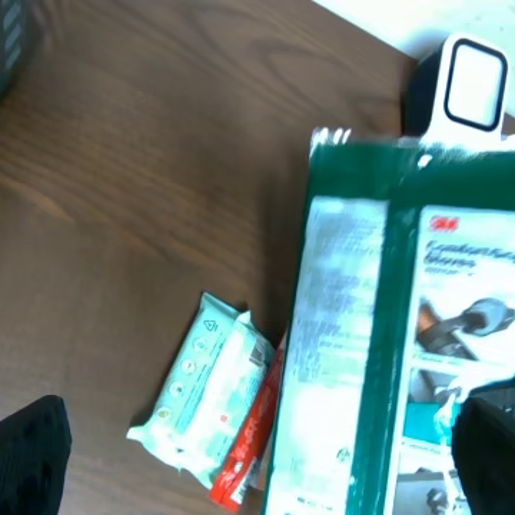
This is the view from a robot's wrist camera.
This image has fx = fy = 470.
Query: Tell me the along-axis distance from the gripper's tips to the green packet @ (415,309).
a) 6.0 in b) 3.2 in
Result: a) 6.0 in
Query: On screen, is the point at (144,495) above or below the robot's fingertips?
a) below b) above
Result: a) below
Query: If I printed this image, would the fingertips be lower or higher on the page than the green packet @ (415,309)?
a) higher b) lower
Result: b) lower
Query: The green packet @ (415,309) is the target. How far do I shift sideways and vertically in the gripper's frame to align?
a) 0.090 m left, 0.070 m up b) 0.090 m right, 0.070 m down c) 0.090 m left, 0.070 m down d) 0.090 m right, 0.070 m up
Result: b) 0.090 m right, 0.070 m down
